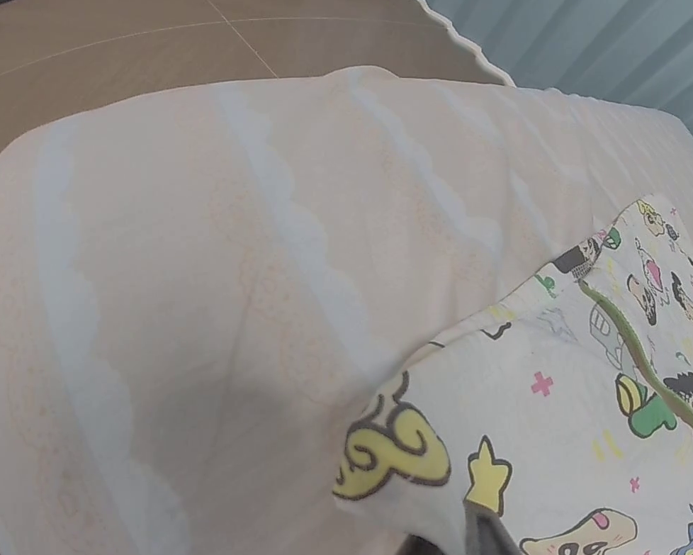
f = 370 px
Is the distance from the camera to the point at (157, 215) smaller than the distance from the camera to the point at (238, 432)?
no

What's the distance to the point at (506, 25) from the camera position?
132.2 centimetres

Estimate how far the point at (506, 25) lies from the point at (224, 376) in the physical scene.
179.0 centimetres

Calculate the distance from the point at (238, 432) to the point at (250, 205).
7.9 centimetres

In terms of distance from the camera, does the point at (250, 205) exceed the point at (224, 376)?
yes

